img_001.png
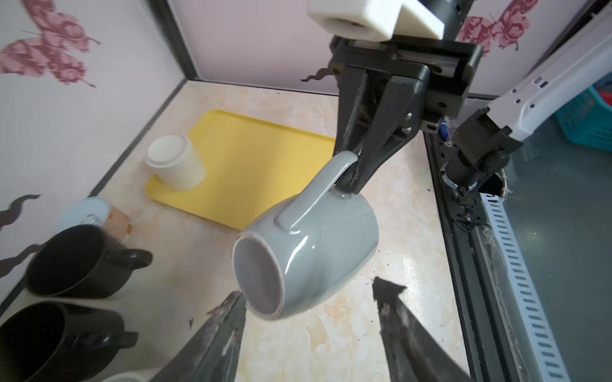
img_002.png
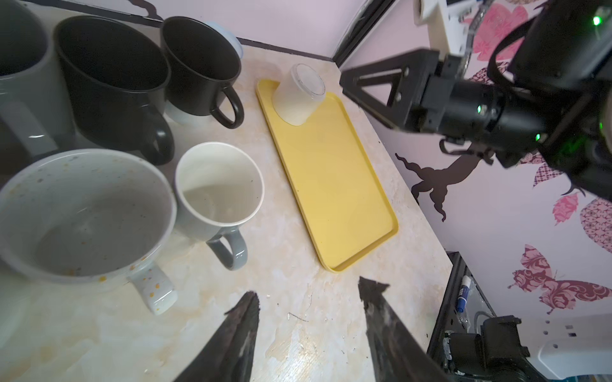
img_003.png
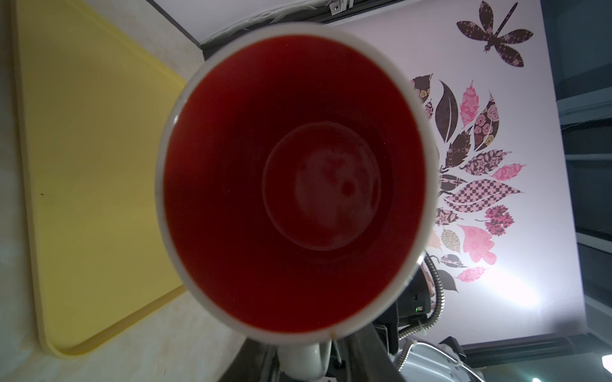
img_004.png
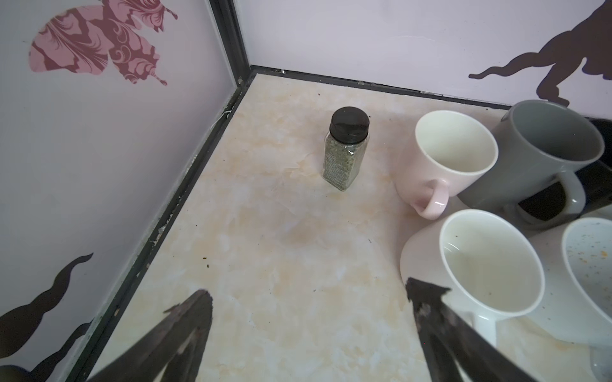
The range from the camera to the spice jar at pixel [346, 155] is 246 mm.
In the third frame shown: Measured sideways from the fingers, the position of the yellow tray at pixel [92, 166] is 252 mm to the left.
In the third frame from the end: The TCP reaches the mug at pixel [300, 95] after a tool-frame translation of 13 mm to the left, 43 mm up and 357 mm forward.
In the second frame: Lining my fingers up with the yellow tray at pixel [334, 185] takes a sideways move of 57 mm to the right.
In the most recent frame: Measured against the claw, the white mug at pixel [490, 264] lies right.
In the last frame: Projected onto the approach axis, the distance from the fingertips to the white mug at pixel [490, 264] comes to 101 mm.
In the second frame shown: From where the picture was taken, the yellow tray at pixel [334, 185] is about 453 mm away.
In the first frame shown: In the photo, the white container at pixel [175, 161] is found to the left of the gripper.
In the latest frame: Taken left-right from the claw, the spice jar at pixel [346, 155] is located 45 mm to the right.
